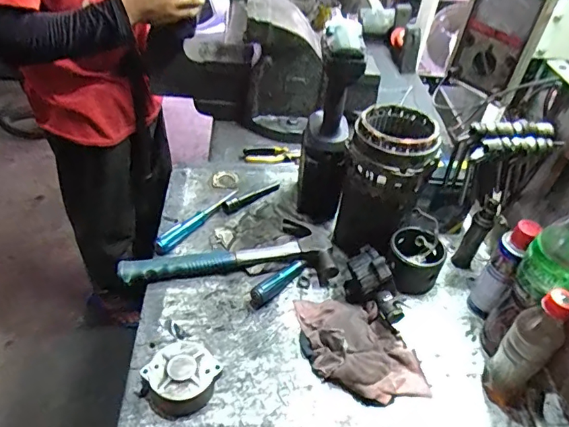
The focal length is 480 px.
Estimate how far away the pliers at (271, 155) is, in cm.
103.0
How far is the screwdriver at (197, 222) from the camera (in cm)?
82.8
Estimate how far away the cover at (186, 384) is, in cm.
60.2
